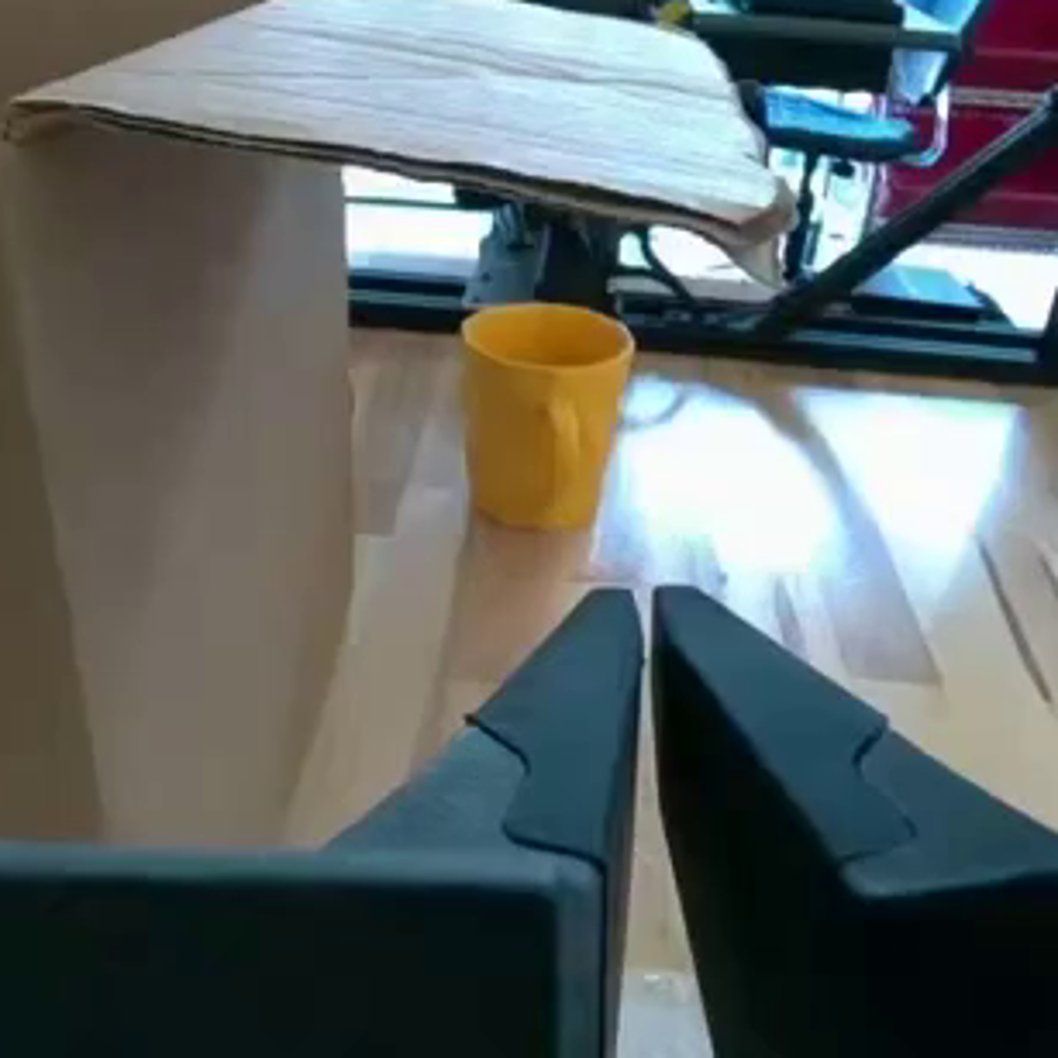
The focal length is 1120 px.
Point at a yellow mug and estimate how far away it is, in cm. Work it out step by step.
Position in the image: (539, 460)
Opposite edges: (547, 304), (547, 525)
Span in the image = 525 − 304 = 221 px
True span ≈ 11.4 cm
Distance from the camera = focal length × true span ÷ span in the image = 1120 × 11.4 ÷ 221 = 57.8 cm
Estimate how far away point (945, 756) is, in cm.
44.2
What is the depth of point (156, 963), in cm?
3.6
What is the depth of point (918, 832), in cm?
6.0
